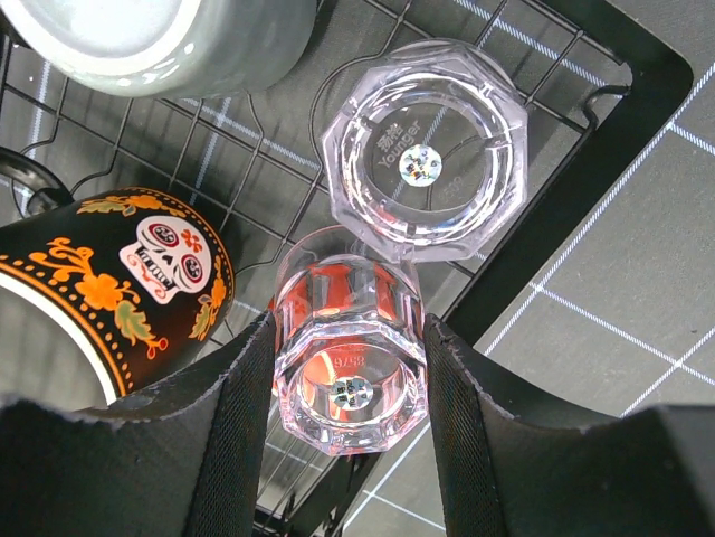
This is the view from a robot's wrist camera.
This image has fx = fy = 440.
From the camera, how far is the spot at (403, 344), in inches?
5.1 inches.
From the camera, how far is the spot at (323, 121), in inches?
9.6 inches.
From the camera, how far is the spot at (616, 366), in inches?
11.0 inches.
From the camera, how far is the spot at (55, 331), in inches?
5.9 inches.
